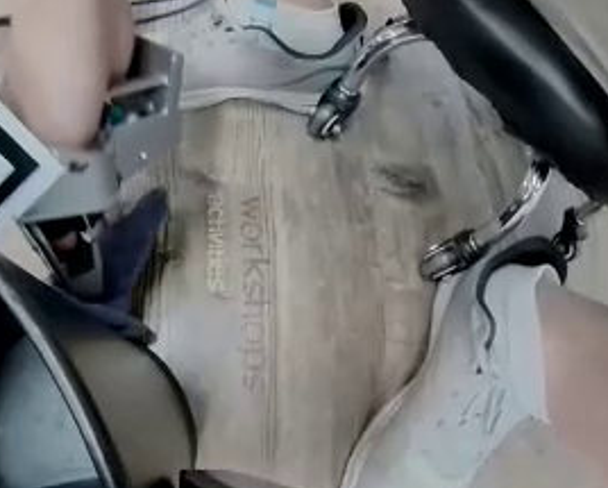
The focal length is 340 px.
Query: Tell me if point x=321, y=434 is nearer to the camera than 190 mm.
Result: No.
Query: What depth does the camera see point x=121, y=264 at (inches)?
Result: 9.5 in.
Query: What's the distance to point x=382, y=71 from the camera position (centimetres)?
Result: 48.9 cm.
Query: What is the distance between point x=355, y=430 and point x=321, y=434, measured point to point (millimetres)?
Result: 33 mm.
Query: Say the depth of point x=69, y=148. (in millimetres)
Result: 131 mm.
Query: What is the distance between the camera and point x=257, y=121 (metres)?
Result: 0.397 m.
